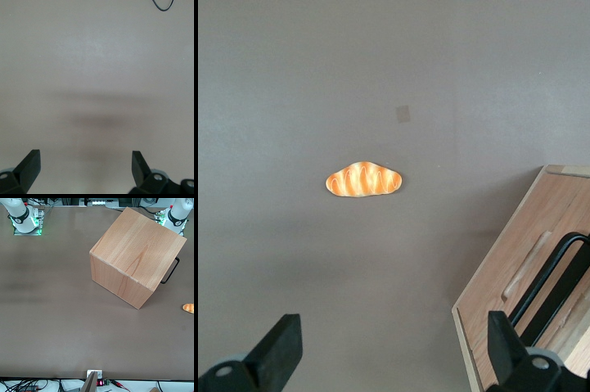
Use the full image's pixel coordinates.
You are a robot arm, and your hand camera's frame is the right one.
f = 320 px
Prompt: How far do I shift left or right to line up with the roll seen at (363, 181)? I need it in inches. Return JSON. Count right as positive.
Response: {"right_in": -3.2}

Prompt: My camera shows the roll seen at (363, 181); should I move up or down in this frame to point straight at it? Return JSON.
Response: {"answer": "up"}

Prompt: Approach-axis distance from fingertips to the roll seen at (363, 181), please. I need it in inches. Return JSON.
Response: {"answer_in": 16.4}

